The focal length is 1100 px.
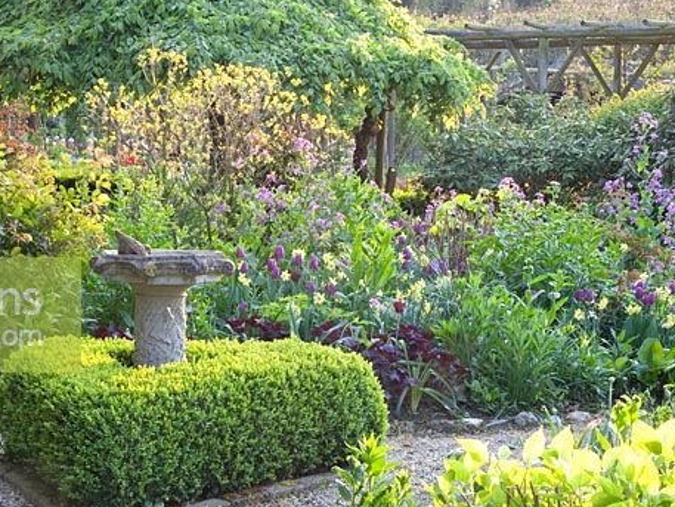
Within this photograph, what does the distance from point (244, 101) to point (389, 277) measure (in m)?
1.75

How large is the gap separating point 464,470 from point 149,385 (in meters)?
1.77

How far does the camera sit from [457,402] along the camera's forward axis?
5.28 meters

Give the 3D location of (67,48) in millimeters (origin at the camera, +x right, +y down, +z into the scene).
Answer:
(-2163, -1643, 8740)

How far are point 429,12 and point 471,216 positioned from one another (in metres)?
27.1

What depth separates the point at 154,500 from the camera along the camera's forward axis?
3.78 metres

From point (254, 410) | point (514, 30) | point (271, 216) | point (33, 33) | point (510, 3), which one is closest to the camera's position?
point (254, 410)

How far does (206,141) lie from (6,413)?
292 centimetres

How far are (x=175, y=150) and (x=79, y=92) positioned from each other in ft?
7.75

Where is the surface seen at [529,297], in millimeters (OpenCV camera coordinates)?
(1021, 235, 5875)

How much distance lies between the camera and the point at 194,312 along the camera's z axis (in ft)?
17.7

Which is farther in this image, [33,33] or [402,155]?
[402,155]

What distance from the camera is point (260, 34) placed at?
27.9ft

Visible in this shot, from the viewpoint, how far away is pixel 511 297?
5666 millimetres

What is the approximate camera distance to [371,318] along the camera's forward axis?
5519 millimetres

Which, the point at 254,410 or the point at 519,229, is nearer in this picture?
the point at 254,410

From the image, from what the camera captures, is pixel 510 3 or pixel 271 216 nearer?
pixel 271 216

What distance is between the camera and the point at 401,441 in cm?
472

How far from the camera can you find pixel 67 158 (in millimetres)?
8205

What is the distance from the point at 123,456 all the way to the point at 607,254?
357 cm

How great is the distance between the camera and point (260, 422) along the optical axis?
3947mm

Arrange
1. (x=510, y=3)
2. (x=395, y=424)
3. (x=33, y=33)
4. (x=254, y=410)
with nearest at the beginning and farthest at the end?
(x=254, y=410) → (x=395, y=424) → (x=33, y=33) → (x=510, y=3)

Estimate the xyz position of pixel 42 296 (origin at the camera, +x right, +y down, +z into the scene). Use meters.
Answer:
(-1.41, 0.20, 5.22)
